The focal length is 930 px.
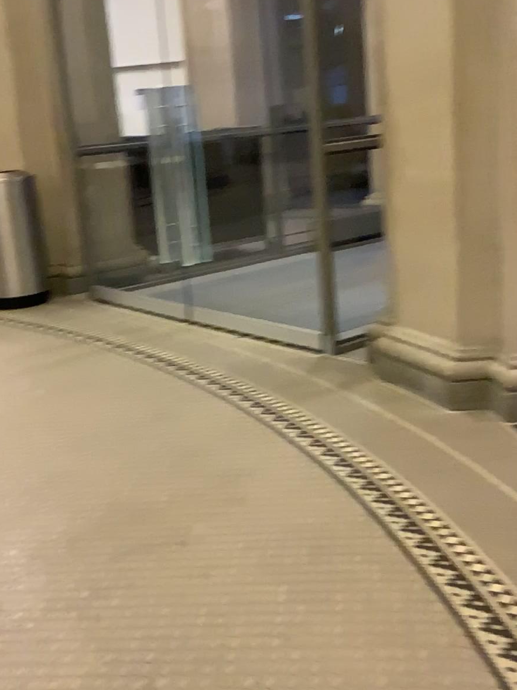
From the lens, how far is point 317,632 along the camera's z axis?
2.54 meters

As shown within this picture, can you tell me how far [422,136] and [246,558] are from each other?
82.3 inches

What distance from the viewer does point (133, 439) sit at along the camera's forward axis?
4088 millimetres

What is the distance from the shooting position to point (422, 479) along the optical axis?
3.47m

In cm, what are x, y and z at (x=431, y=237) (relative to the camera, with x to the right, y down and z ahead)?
(78, -49, 421)

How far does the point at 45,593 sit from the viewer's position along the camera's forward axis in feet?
9.34

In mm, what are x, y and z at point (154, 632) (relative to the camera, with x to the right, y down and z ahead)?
(-286, 794, 2593)

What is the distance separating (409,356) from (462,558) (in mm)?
1656

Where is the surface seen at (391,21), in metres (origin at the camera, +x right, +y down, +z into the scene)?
(0.59, -1.42, 4.08)

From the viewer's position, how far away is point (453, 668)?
7.67ft

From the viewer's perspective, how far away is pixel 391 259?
14.6 feet

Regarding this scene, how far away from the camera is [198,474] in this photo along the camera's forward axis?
144 inches

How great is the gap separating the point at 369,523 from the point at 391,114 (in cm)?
198

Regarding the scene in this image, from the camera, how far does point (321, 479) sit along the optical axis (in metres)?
3.54

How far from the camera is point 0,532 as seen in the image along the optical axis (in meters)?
3.29
